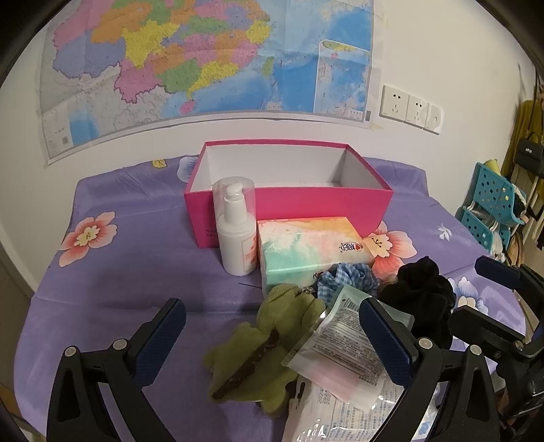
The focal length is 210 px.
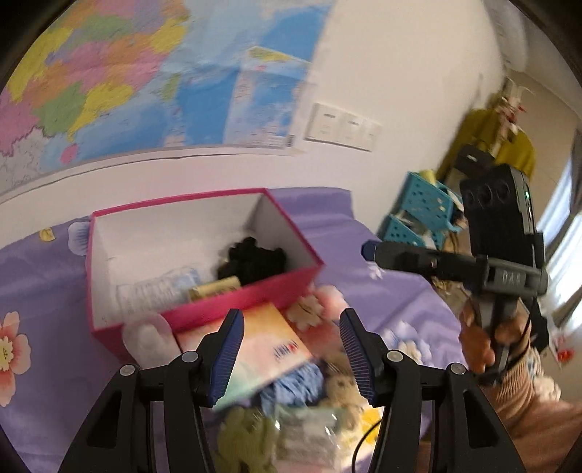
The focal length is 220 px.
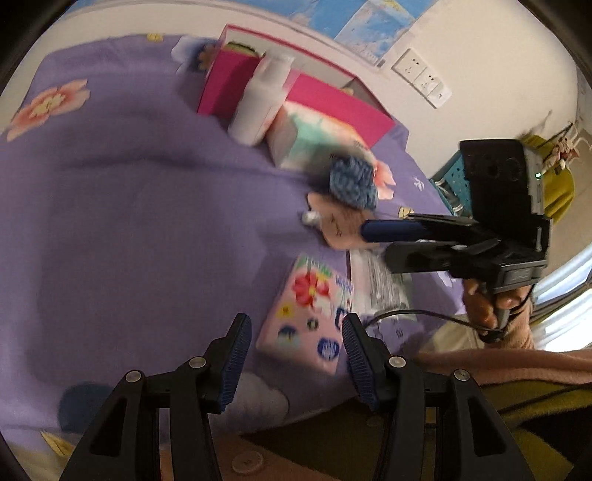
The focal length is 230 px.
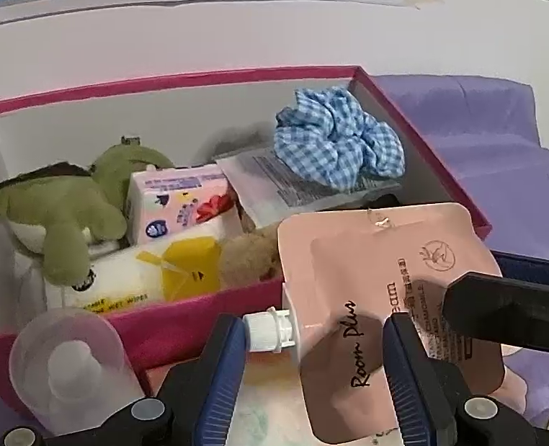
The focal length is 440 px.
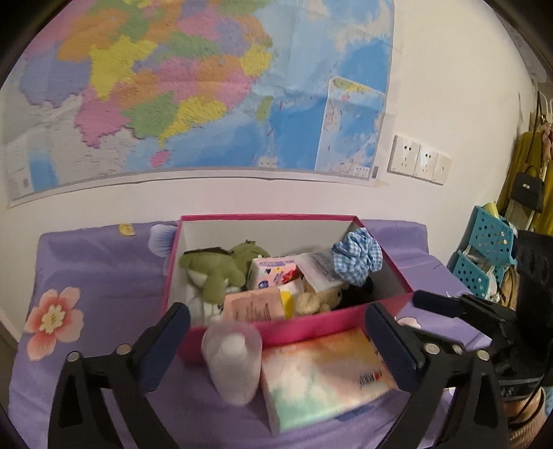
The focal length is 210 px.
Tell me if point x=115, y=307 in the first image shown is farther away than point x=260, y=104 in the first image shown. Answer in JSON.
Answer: {"estimate": false}
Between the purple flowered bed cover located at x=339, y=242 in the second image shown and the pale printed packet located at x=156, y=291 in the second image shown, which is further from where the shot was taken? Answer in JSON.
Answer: {"estimate": "purple flowered bed cover"}
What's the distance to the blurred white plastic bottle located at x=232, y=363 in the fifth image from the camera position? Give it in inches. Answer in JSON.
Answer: {"estimate_in": 5.0}
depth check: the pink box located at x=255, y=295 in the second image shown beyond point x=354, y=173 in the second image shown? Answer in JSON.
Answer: {"estimate": false}
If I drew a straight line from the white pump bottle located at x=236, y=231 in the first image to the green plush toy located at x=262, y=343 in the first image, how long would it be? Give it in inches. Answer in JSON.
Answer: {"estimate_in": 4.5}
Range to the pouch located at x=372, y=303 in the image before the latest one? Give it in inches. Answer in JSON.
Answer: {"estimate_in": 5.2}
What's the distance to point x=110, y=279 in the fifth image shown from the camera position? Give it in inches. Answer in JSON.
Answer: {"estimate_in": 10.2}
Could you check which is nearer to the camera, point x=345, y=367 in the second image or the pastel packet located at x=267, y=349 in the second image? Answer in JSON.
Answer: {"estimate": "pastel packet located at x=267, y=349 in the second image"}
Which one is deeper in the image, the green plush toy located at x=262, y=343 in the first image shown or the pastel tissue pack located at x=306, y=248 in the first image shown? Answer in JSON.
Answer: {"estimate": "pastel tissue pack"}
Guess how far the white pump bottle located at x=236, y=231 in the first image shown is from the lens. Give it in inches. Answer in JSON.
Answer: {"estimate_in": 8.3}
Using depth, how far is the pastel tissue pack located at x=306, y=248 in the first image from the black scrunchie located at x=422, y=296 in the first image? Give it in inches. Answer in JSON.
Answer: {"estimate_in": 5.0}
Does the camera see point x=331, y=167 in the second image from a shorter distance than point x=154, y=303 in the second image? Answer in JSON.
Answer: {"estimate": false}
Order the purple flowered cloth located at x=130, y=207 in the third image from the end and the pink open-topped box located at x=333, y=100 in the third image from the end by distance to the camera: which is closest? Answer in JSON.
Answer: {"estimate": "purple flowered cloth"}
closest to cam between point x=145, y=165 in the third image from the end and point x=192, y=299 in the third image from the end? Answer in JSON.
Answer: {"estimate": "point x=192, y=299 in the third image from the end"}
